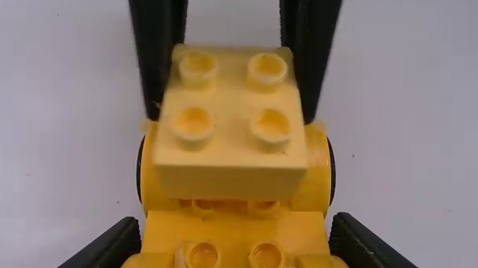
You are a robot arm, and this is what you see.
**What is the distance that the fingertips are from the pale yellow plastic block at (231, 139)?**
Roughly 39 mm.

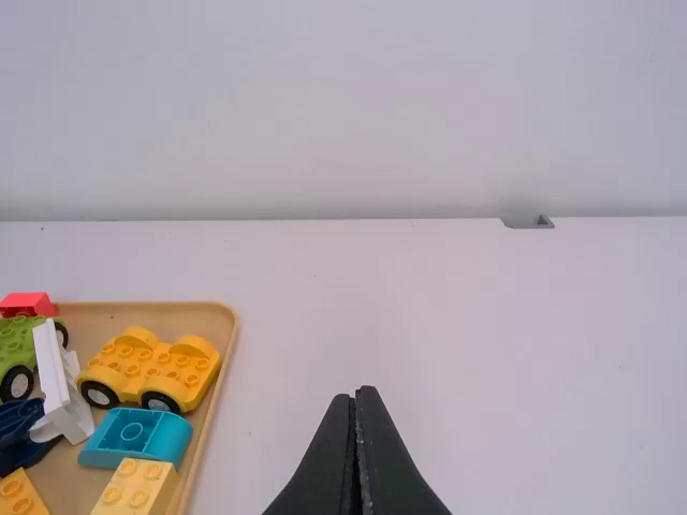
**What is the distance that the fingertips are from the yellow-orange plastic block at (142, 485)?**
Roughly 214 mm.

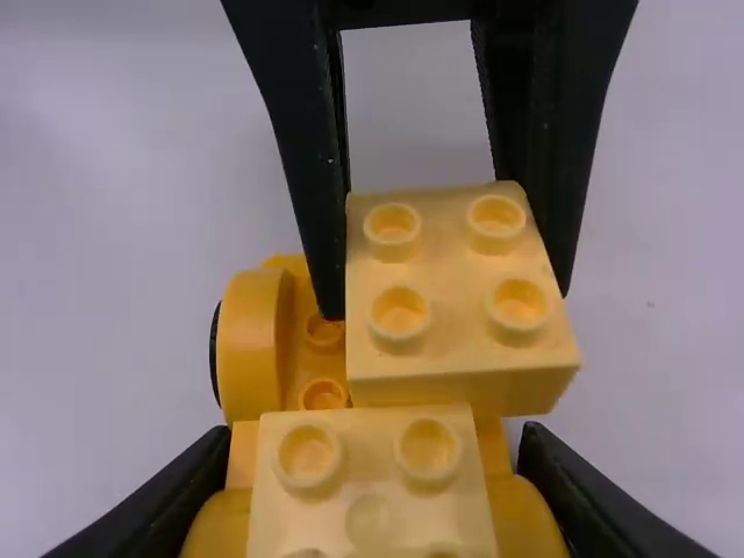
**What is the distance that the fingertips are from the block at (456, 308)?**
Roughly 42 mm.

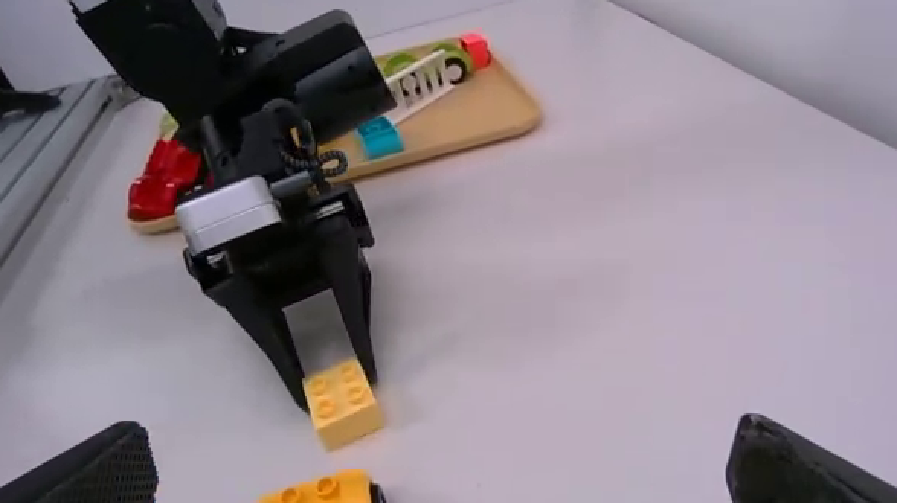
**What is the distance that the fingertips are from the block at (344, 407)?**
Roughly 215 mm.

